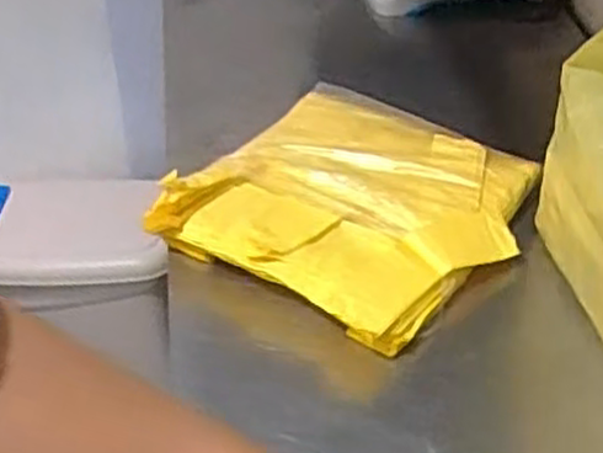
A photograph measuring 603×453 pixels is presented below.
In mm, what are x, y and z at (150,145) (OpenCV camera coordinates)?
(-251, -135, 1512)

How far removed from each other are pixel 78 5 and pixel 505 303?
1060 millimetres

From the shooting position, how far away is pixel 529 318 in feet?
2.221

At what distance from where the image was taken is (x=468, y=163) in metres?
0.776

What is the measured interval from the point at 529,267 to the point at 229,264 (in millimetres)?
242

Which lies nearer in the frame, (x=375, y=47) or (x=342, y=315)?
(x=342, y=315)

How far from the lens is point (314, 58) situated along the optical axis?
4.151 feet

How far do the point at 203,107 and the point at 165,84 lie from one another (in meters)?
0.076

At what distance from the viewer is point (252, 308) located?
0.729 metres

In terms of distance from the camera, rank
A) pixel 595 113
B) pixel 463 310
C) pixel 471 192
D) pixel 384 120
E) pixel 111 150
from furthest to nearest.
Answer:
pixel 111 150 → pixel 384 120 → pixel 471 192 → pixel 463 310 → pixel 595 113

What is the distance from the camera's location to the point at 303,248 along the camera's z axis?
708mm

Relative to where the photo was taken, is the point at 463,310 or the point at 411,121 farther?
the point at 411,121

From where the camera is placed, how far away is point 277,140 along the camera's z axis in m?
0.827

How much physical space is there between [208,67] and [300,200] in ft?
2.125

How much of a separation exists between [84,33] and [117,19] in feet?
0.354

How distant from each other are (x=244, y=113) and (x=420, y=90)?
0.284 metres

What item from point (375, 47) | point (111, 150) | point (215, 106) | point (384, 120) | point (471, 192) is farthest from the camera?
point (111, 150)

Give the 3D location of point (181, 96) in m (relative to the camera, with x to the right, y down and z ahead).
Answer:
(-0.189, -0.206, 1.429)

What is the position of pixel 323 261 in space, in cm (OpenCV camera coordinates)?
(1.7, 2.7, 69.6)

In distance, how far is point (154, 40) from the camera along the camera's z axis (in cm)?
139.6

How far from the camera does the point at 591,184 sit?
60.4 centimetres

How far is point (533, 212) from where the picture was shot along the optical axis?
76.1 cm

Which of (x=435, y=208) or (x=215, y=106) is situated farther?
(x=215, y=106)
